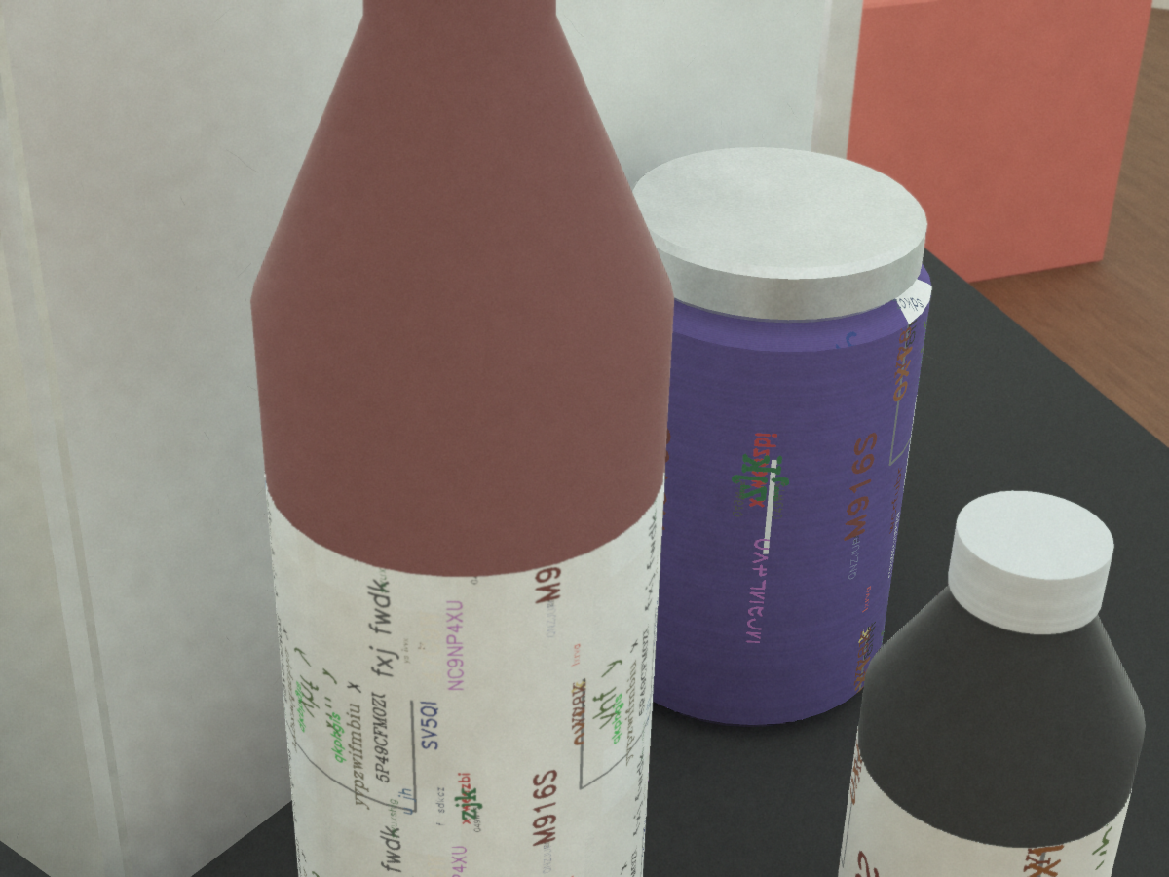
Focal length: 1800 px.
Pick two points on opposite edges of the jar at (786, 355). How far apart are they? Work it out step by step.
Actual size ~ 15.7 cm
Opposite edges: (777, 148), (802, 718)
Size in pixels = sqrt((802 - 777)**2 + (718 - 148)**2) = 571 px
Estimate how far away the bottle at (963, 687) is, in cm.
35.4
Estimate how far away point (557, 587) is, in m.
0.318
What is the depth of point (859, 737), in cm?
37.8
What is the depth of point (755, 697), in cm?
49.3
